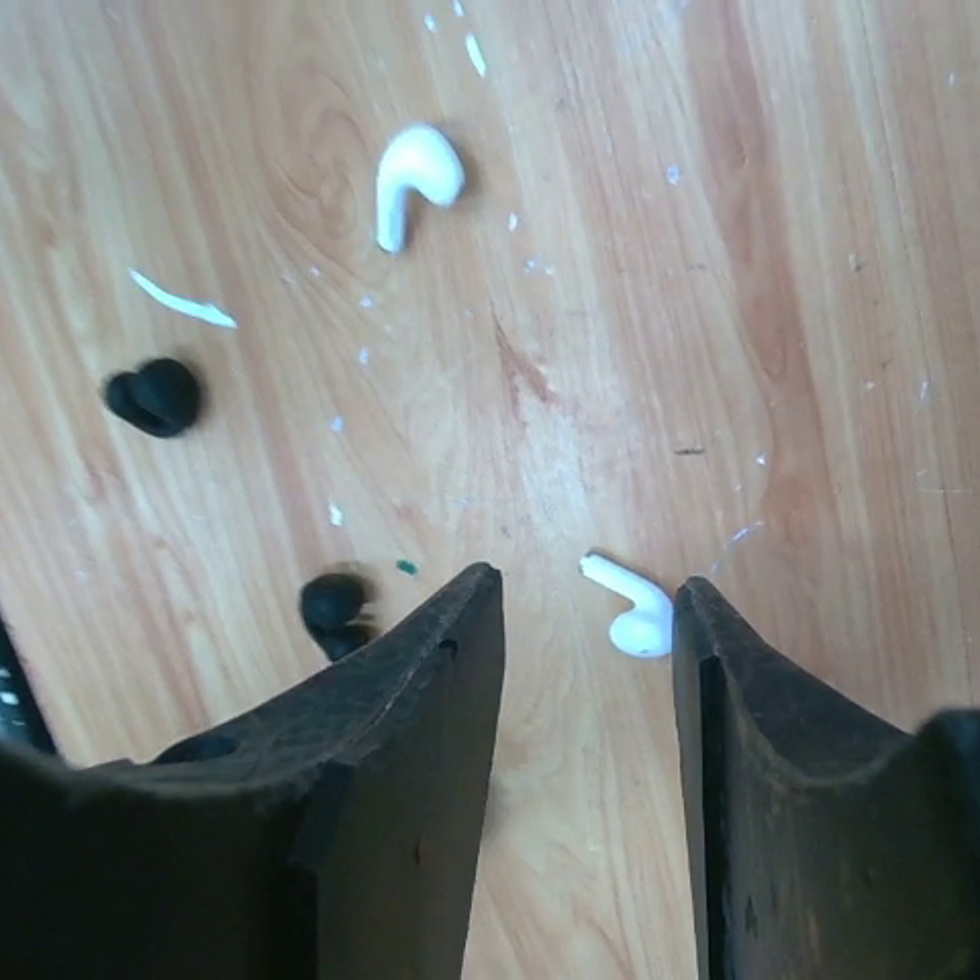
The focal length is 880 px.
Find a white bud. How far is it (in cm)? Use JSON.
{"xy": [635, 621], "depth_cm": 22.4}
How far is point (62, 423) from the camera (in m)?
0.262
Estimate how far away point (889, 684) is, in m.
0.220
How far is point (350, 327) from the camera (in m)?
0.229
